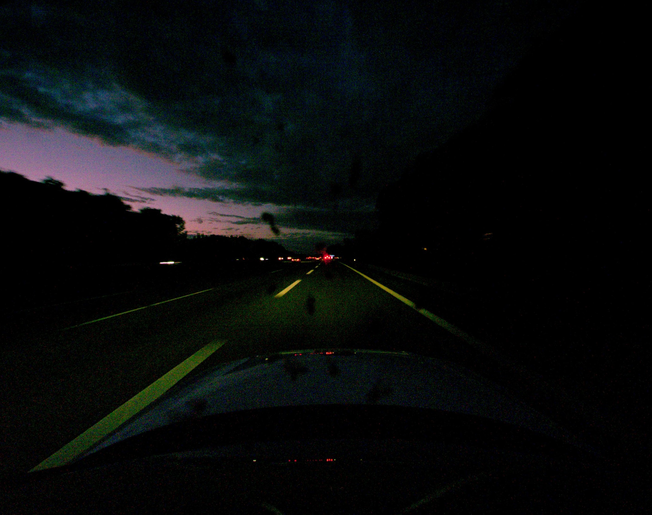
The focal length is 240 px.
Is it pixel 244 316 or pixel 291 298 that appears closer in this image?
pixel 244 316

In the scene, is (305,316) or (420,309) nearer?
(305,316)

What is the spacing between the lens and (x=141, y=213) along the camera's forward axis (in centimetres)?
6087

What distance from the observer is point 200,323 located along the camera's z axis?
574 cm

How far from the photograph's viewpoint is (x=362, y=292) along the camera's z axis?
33.2 ft

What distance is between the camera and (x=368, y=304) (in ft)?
24.9

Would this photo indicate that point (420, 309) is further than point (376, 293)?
No

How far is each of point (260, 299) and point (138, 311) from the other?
3.52 metres

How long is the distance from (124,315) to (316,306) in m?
5.27

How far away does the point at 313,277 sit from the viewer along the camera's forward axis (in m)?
18.0

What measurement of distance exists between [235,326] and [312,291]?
17.2 feet

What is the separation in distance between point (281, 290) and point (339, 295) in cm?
287

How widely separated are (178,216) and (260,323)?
267ft

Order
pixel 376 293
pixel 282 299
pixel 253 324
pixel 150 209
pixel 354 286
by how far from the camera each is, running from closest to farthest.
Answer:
1. pixel 253 324
2. pixel 282 299
3. pixel 376 293
4. pixel 354 286
5. pixel 150 209

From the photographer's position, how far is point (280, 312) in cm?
683

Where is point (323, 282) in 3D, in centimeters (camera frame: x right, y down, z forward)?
(-40, 153, 1439)

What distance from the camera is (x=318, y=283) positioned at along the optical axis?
13911mm

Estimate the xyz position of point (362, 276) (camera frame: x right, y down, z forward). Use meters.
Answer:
(2.29, 1.49, 17.62)

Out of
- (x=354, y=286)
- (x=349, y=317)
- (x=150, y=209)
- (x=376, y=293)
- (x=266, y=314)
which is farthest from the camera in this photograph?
(x=150, y=209)

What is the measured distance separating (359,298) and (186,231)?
81450 millimetres

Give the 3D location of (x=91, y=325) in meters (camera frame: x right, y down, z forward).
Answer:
(-5.59, 1.60, 5.71)

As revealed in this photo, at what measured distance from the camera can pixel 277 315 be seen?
6.38m

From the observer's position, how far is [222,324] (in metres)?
5.63
